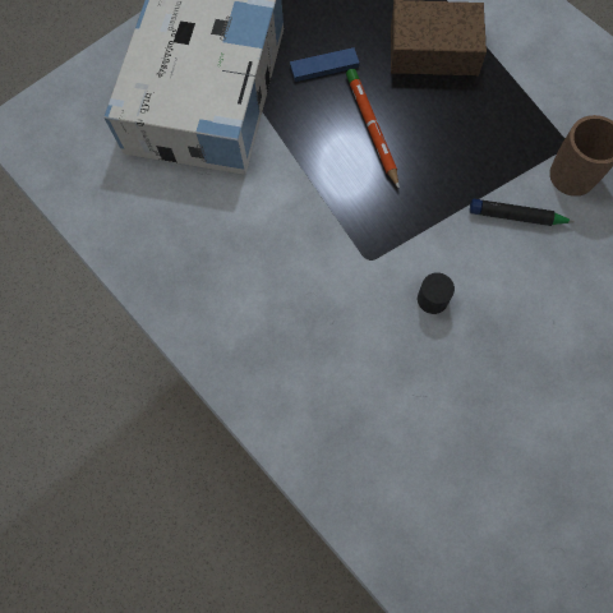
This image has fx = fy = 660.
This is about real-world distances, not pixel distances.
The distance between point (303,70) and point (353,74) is 5 centimeters.
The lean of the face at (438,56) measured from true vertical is 2 deg.
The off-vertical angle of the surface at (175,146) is 0 deg.
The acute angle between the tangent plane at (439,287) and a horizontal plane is 0 deg.
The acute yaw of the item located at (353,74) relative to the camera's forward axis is 13 deg.
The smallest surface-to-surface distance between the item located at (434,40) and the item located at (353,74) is 3 centimeters.
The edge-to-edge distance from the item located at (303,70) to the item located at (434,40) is 3 centimeters.
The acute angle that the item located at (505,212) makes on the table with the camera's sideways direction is 10 deg.
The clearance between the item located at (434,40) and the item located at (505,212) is 14 centimeters.
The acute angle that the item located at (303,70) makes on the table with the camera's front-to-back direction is 80 deg.
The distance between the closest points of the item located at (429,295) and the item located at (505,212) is 7 centimeters.
